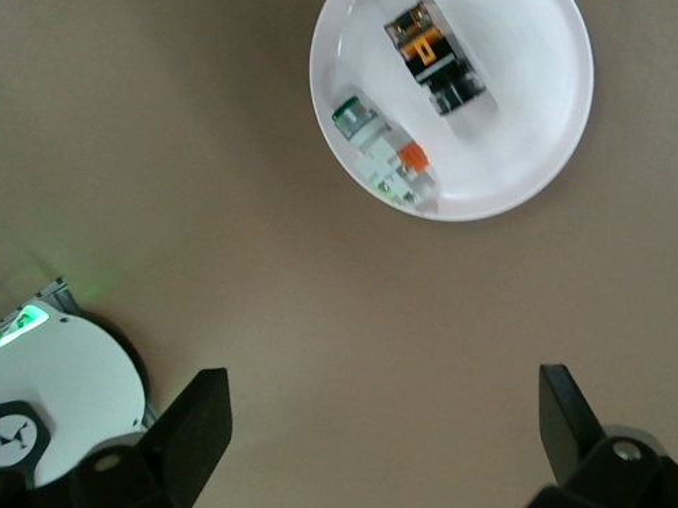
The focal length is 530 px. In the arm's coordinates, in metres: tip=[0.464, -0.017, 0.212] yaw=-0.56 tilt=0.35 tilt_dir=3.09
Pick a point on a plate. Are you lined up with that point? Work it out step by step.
Plate: pixel (495, 151)
Spot straight below the gripper: (492, 190)
Offset right in the picture ≈ 0.001 m
Offset up in the picture ≈ 0.027 m
Picture right, in the arm's axes = (cos(yaw), sin(yaw)) = (cos(-0.56), sin(-0.56)) = (0.847, -0.531)
Picture up, in the arm's axes = (-sin(yaw), cos(yaw)) = (0.531, 0.847)
Move = offset right × picture right + offset up × picture up = 0.001 × (0.847, -0.531) + 0.027 × (0.531, 0.847) = (0.015, 0.022) m
Goal = tip + move = (0.464, -0.017) + (0.015, 0.022) = (0.479, 0.005) m
Distance to move = √(0.015² + 0.022²) = 0.027 m
Lined up (within 0.02 m)? 0.027 ≥ 0.02, so no
